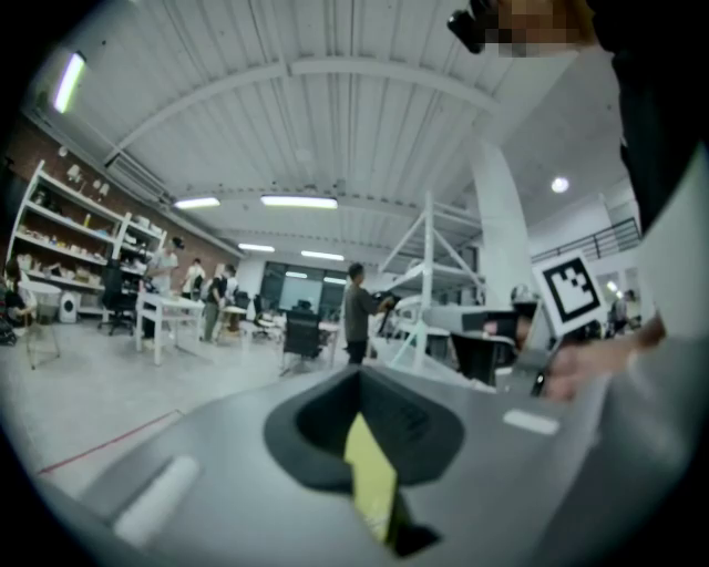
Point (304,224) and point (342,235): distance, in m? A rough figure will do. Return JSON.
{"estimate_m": 1.0}

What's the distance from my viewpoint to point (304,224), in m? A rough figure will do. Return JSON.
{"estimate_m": 3.7}

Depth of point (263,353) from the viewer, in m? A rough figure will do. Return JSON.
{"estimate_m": 2.7}

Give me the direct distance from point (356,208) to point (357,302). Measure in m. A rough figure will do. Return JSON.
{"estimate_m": 1.6}

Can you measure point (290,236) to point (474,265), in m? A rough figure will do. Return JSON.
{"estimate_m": 7.3}

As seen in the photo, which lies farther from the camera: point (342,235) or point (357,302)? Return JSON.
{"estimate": "point (342,235)"}

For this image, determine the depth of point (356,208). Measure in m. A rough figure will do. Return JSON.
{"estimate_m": 2.5}

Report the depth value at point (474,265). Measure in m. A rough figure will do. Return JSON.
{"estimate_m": 6.4}

